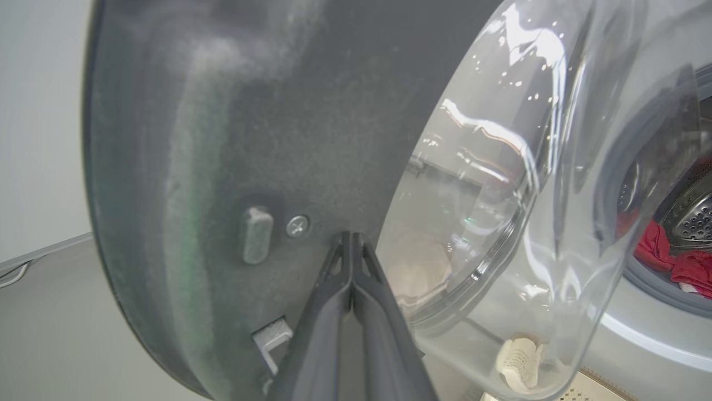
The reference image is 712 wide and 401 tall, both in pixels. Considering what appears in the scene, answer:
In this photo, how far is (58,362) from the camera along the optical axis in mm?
386

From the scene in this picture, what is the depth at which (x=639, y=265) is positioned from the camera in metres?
0.367

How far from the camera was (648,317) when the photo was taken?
0.373 m

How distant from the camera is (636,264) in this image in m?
0.369

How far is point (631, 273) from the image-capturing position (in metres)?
0.376

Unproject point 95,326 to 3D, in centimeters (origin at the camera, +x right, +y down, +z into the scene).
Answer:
(-44.5, 19.3, 44.1)

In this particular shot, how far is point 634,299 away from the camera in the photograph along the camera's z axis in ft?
1.249

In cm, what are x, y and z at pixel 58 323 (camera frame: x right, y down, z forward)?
(-50.4, 18.7, 42.8)

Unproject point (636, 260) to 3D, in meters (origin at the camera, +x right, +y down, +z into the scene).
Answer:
(0.393, 0.067, 0.367)

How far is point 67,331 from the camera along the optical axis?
16.58 inches

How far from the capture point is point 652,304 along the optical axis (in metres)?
0.368

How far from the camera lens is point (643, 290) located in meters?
0.371
